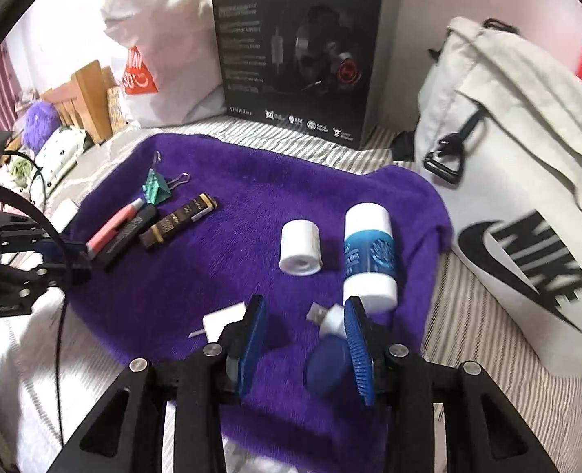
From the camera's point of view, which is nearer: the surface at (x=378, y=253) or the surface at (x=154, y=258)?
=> the surface at (x=378, y=253)
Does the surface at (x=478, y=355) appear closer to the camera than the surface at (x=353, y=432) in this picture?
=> no
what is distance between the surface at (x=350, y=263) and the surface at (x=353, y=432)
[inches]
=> ~4.4 inches
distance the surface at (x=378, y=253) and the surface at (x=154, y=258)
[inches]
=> ~7.2 inches
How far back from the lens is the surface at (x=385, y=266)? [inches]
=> ~5.9 inches
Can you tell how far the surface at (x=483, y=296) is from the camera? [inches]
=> ~6.7 inches
